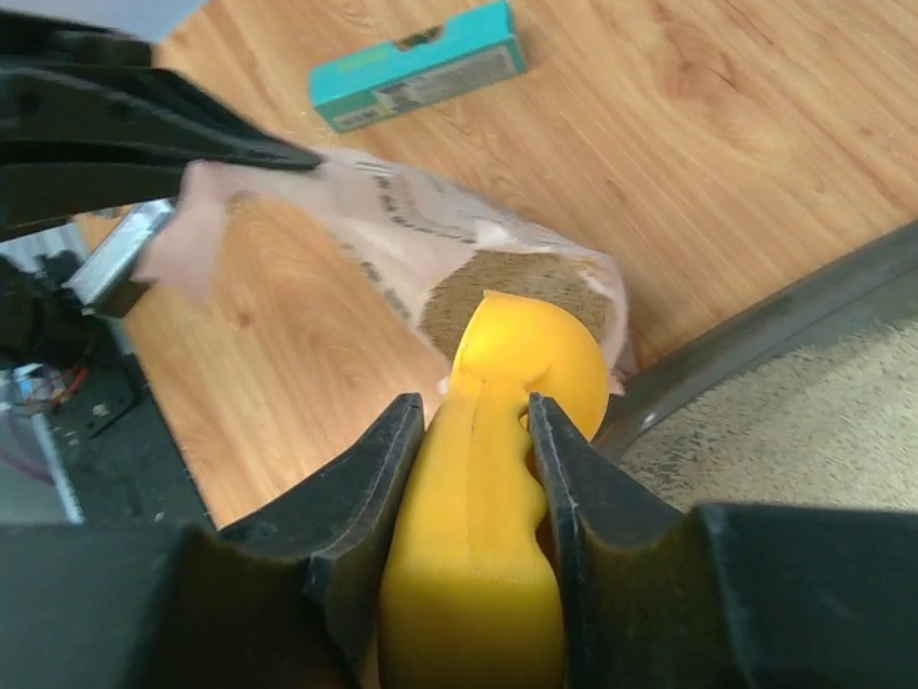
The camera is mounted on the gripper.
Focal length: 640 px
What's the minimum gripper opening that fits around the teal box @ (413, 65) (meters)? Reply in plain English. A grasp on the teal box @ (413, 65) requires a jaw opening of about 0.051 m.
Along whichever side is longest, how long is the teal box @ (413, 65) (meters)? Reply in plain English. End to end, the teal box @ (413, 65) spans about 0.185 m.
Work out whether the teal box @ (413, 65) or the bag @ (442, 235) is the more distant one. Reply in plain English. In this photo, of the teal box @ (413, 65) and the bag @ (442, 235), the more distant one is the teal box.
